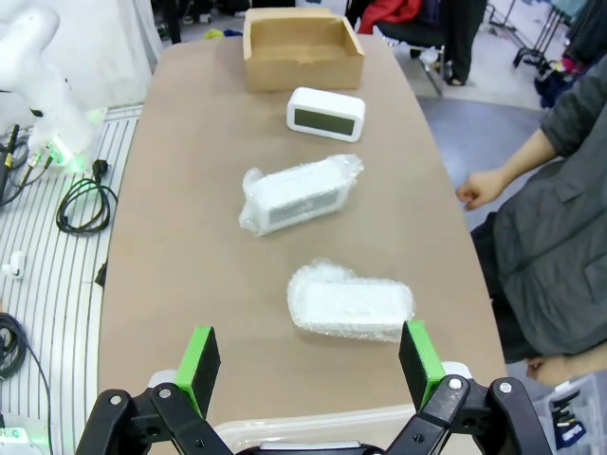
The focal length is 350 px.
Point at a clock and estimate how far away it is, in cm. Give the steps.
Pixel: (319, 113)
Edges: (287, 106), (362, 121)
Size in the image = sqrt((362 - 287)^2 + (121 - 106)^2) = 76 px
Physical size: about 13.5 cm
Depth = focal length * physical size / size in the image = 350 * 13.5 / 76 = 62.2 cm
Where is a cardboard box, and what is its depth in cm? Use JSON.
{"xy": [296, 46], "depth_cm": 77.1}
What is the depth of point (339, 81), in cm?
67.8
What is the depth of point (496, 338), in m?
0.45
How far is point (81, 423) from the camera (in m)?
0.48
